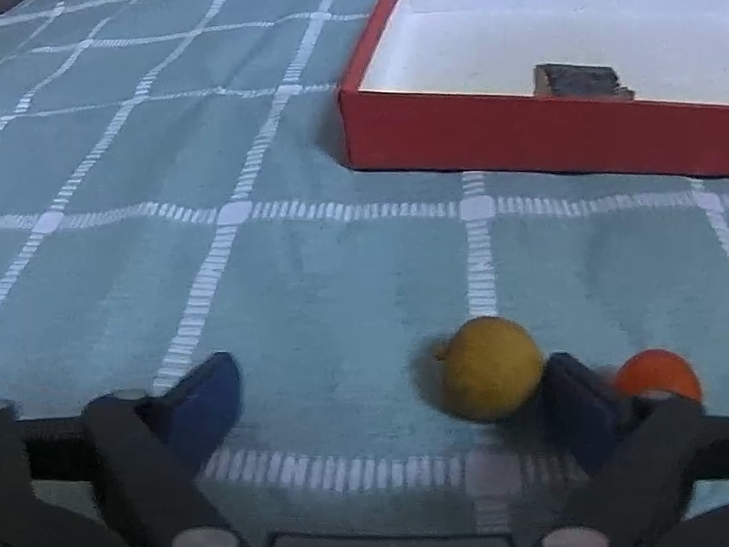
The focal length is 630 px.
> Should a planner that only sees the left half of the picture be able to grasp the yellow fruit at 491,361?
No.
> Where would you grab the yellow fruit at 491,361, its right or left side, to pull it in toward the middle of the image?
Left.
